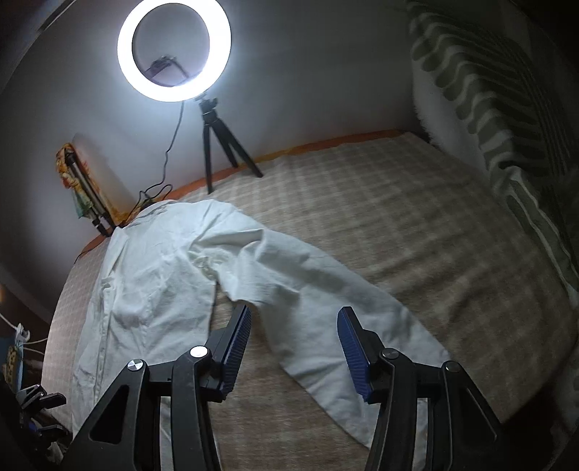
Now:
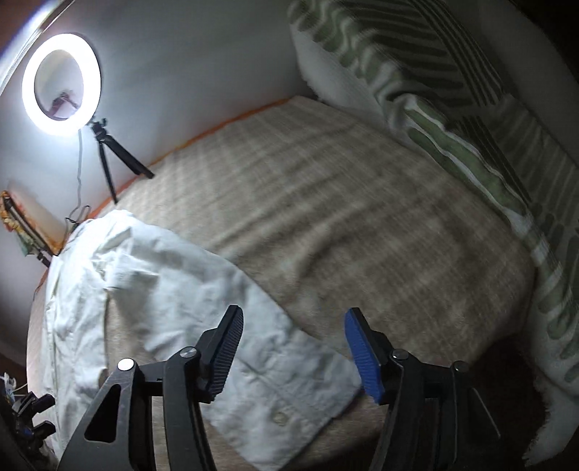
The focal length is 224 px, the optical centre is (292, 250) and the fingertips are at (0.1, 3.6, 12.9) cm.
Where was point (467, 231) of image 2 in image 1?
[545, 299]
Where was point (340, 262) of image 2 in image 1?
[475, 312]
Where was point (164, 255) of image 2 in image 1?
[316, 275]
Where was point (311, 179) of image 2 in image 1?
[447, 231]
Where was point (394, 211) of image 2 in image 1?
[506, 276]
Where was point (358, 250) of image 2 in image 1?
[485, 304]
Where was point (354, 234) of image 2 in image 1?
[484, 291]
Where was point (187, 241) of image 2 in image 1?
[343, 265]
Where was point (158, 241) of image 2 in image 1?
[308, 257]
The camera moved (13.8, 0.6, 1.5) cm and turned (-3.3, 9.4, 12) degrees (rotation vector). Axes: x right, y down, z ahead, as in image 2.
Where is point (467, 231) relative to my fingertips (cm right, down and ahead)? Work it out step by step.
In image 1: (545, 299)
Lens distortion: too large to triangulate
Depth ≈ 18.0 cm
Right of the camera ≈ 18.4 cm
Down from the camera ≈ -2.0 cm
Offset = (right, down, depth) - fingertips = (18.4, -2.0, 18.0) - (0.1, 3.6, 12.9) = (18.3, -5.6, 5.1) cm
Would closing now pinch that exact spot? no
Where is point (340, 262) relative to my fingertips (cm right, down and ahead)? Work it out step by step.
In image 1: (475, 312)
Lens distortion: too large to triangulate
Depth ≈ 19.8 cm
Right of the camera ≈ 4.4 cm
Down from the camera ≈ 1.1 cm
Offset = (right, down, depth) - fingertips = (4.4, 1.1, 19.8) - (0.1, 3.6, 12.9) = (4.3, -2.5, 6.9) cm
Would closing now pinch that exact spot? no
